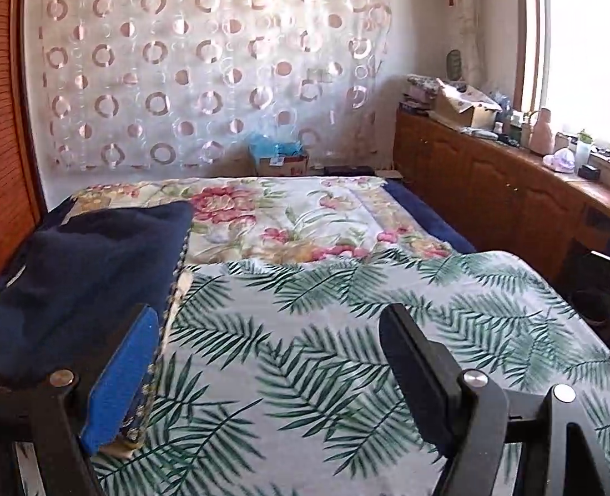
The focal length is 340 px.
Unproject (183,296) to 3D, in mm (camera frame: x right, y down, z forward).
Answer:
(-139, 58, 378)

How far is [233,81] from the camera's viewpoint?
179.0cm

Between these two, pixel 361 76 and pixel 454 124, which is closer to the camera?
pixel 454 124

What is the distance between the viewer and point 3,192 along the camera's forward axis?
2.445 ft

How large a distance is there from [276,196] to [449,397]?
50.16 inches

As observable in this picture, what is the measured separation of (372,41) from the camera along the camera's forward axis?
72.24 inches

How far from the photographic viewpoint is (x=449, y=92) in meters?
1.654

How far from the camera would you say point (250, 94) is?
185.3cm

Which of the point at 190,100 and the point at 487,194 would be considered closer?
the point at 487,194

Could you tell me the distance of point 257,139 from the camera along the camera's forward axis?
1979mm

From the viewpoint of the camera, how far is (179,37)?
1561mm

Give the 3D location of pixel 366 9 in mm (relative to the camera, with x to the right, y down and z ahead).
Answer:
(421, -1451, 1723)

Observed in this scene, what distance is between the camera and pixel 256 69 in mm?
1787

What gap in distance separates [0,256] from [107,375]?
1072mm

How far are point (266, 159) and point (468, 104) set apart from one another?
1174 mm

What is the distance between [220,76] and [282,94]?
0.388 m

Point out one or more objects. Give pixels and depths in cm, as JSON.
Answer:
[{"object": "cluttered wooden sideboard", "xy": [498, 181], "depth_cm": 140.6}]

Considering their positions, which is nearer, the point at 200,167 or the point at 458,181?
the point at 458,181
